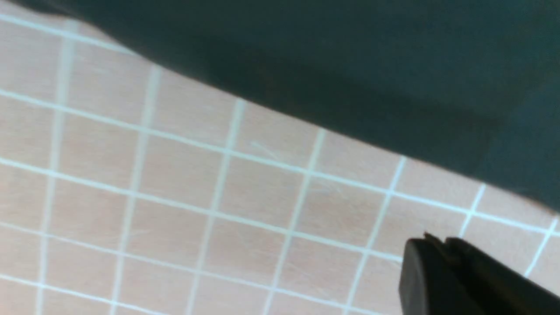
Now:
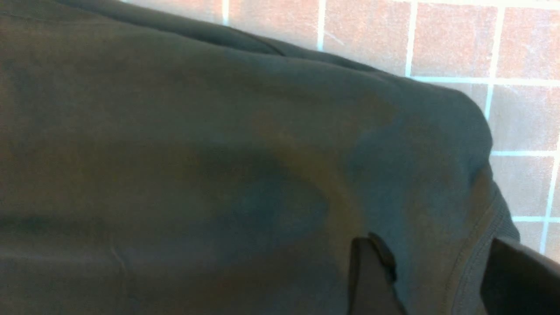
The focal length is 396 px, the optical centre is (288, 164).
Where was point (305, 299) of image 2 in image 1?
out of view
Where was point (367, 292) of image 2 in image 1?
on the gripper
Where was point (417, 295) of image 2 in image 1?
out of view
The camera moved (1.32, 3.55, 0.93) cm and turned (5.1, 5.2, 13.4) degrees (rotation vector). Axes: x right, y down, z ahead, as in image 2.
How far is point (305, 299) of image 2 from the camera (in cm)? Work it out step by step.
In image 1: out of view, so can't triangulate
Estimated depth ≈ 21.3 cm
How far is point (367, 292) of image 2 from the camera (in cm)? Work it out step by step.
In image 1: it moves with the camera, so can't triangulate
Estimated depth ≈ 8.6 cm
